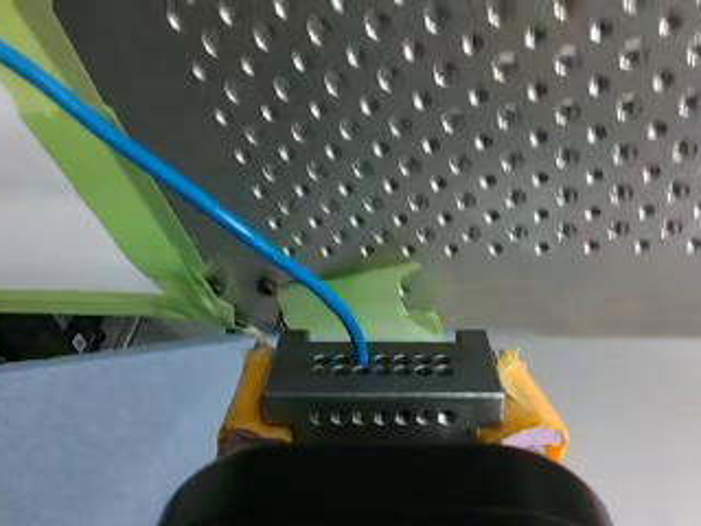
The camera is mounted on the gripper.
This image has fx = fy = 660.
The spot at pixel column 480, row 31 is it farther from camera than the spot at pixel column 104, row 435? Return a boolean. False
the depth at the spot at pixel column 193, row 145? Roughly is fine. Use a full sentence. The range from the camera to the spot at pixel column 193, row 145 is 282 millimeters.
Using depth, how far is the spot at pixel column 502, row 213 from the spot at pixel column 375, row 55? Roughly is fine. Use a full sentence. As the crow flies, the spot at pixel column 502, row 213 to the spot at pixel column 375, row 55 is 89 millimeters.
